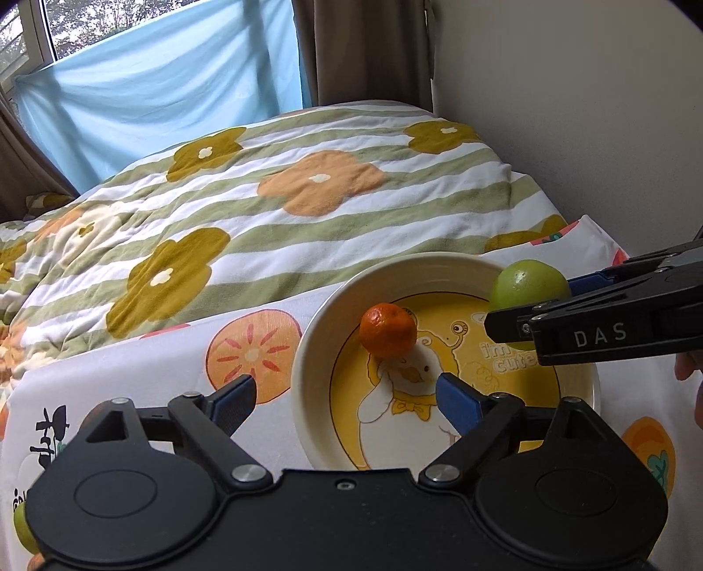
viewer distance to the surface at (245,292) - 20.2 inches
camera range to the surface at (614,428) - 6.6 inches
the surface at (487,233) camera distance - 21.9 inches
depth reading for the surface at (457,70) - 35.9 inches
the surface at (148,91) compared to the surface at (267,183), nearer - the surface at (267,183)
the surface at (313,399) depth - 7.5 inches
point-to-point distance the surface at (245,292)–the surface at (457,70) - 42.4 inches
